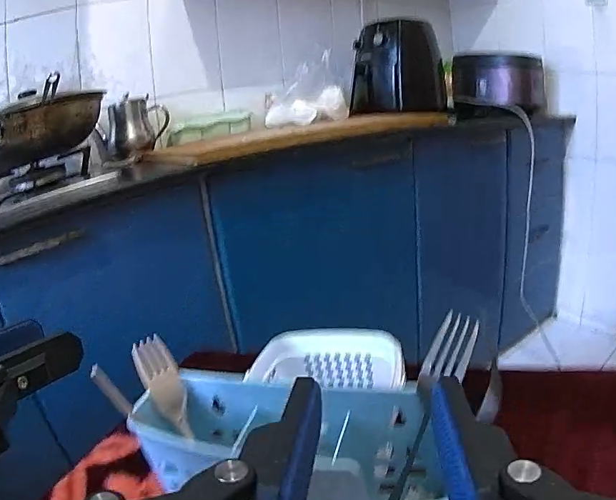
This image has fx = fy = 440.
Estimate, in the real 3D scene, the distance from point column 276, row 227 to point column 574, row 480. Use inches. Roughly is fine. 25 inches
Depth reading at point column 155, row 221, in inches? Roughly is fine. I'd say 26 inches.
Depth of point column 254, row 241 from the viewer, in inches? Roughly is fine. It's about 30 inches away.
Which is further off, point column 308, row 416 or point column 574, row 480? It would be point column 574, row 480.
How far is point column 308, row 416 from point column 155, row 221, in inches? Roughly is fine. ~24 inches
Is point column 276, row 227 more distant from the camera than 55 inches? no
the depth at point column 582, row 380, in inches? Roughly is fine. That's 15 inches.
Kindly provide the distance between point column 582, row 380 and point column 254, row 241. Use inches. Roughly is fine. Roughly 22 inches.
